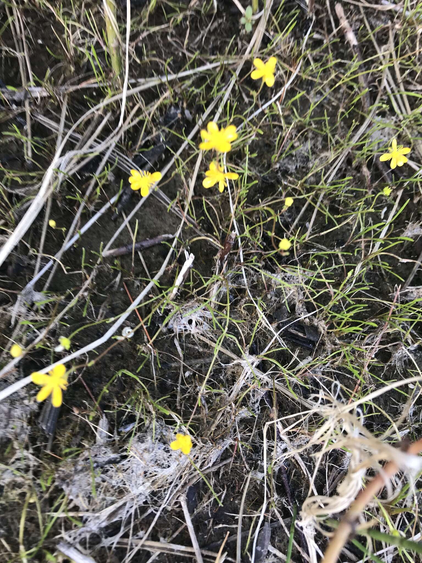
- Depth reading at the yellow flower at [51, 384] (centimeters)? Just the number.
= 13.5
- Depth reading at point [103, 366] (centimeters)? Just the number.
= 17.5
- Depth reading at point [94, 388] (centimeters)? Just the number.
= 17.3
